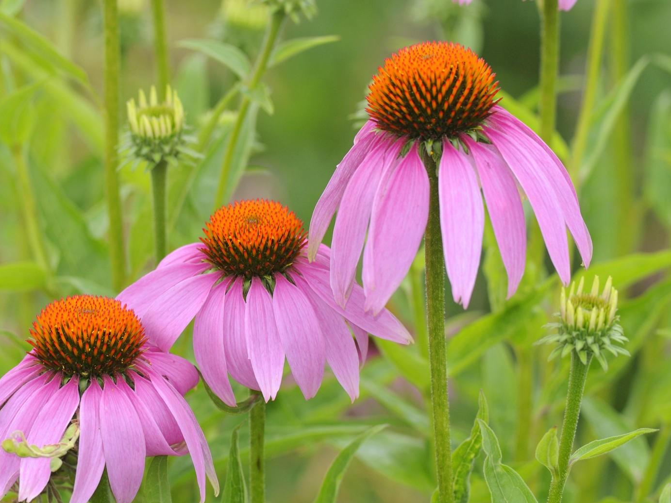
Less than 50 cm between the lens and pixel column 453, row 77?
a) No
b) Yes
b
How much distance separates the camera from the pink coneflower bloom near column 93, row 393?
a) 33.1 cm
b) 13.5 cm
c) 51.7 cm
d) 21.1 cm
a
Do you think the drooping pink petal near column 395, row 228 or the green stem near column 247, row 102 is closer to the camera?
a) the drooping pink petal
b) the green stem
a
Say the depth of the orange-red flower disc near column 432, row 92.
a) 16.7 cm
b) 32.0 cm
b
